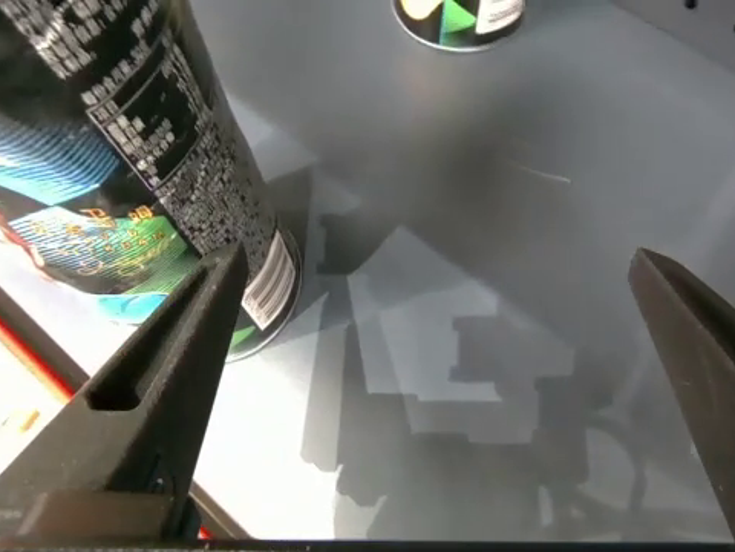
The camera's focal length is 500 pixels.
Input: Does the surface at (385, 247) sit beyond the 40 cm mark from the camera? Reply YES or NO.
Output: NO
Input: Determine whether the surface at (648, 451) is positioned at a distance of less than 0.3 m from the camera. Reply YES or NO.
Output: YES
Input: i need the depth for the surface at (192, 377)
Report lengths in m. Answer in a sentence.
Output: Relative to the camera, the surface at (192, 377) sits at a depth of 0.089 m.
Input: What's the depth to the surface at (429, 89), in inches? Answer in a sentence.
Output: The surface at (429, 89) sits 9.6 in from the camera.
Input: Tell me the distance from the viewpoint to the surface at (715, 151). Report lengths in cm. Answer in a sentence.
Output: The range from the camera to the surface at (715, 151) is 21.7 cm.
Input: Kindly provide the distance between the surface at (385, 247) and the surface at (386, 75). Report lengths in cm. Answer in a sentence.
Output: The estimated distance from the surface at (386, 75) to the surface at (385, 247) is 9.9 cm.
